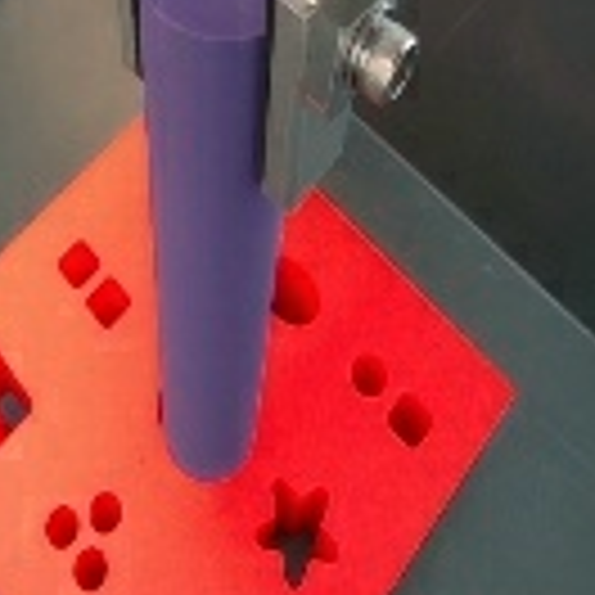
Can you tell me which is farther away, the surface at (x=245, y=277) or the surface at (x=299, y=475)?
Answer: the surface at (x=299, y=475)
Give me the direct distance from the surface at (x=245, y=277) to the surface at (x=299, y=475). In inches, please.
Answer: 7.1 inches
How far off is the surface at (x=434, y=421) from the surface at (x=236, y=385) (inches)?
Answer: 6.8 inches
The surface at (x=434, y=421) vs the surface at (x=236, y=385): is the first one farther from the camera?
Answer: yep
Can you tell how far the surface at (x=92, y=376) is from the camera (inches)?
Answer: 13.2 inches
